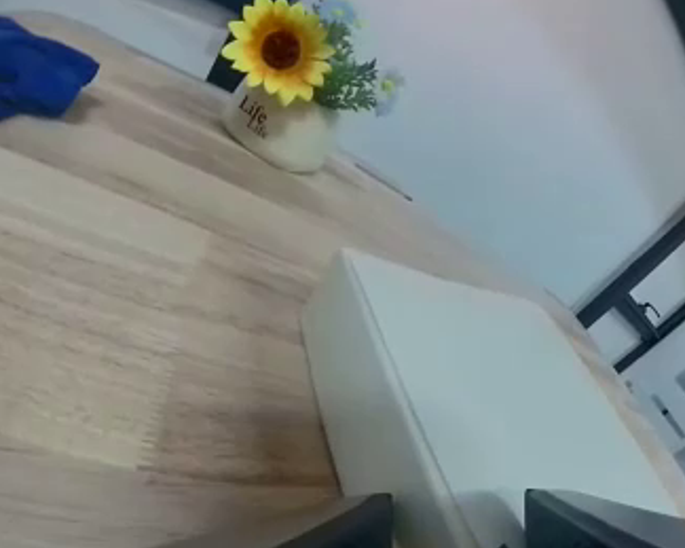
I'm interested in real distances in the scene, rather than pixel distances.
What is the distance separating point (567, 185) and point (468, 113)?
0.46m

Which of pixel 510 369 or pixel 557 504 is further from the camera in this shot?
pixel 510 369

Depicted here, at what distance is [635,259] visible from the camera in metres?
1.10

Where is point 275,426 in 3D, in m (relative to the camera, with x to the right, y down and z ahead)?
(-0.033, 0.065, 0.137)

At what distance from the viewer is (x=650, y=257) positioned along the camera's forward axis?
103.2 cm

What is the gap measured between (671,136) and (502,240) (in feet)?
2.68

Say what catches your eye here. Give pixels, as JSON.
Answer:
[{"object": "sunflower", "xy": [280, 49]}]

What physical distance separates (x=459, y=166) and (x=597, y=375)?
2.327 feet

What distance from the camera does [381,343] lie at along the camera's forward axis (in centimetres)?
11.9

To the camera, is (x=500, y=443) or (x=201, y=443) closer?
(x=500, y=443)

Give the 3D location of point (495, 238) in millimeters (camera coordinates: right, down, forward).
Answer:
(532, -146, 1055)

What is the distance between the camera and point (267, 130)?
34.1 cm

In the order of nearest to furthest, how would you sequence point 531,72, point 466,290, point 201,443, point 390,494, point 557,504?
point 557,504 → point 390,494 → point 201,443 → point 466,290 → point 531,72

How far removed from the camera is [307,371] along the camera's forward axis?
0.560 feet

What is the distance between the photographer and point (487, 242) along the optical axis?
3.486ft

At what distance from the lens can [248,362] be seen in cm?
15.8

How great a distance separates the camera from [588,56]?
2.236ft

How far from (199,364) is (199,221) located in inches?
4.51
